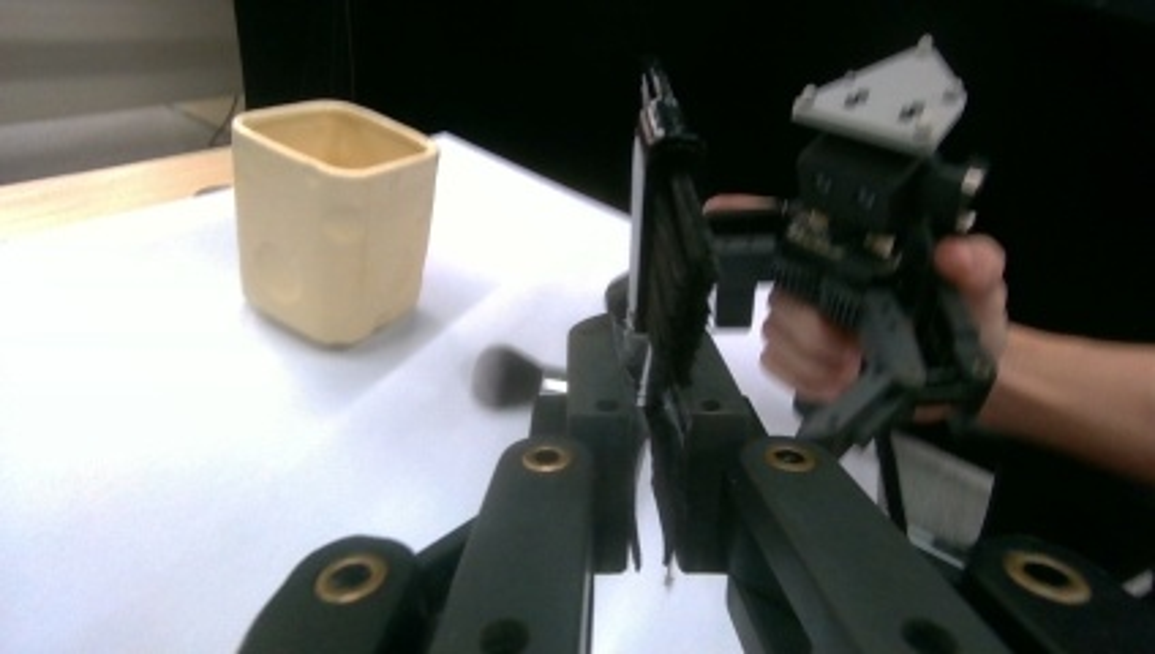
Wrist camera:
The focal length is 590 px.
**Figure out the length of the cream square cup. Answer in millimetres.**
Approx. 138mm

